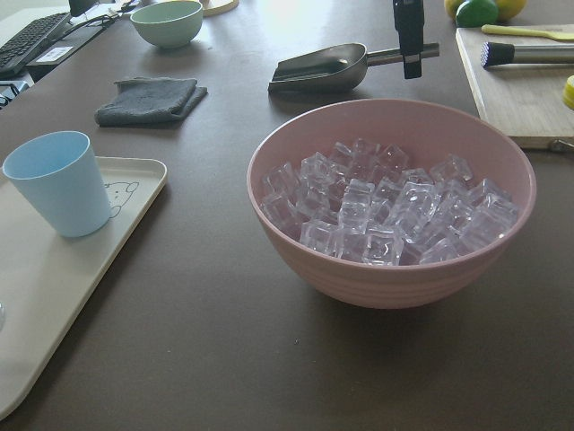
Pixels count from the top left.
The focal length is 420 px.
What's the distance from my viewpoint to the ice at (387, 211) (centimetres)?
~30.9 cm

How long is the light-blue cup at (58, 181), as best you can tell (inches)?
~4.0 in

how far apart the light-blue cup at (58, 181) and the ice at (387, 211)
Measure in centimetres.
~28.0 cm

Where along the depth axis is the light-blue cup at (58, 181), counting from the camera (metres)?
~0.364 m

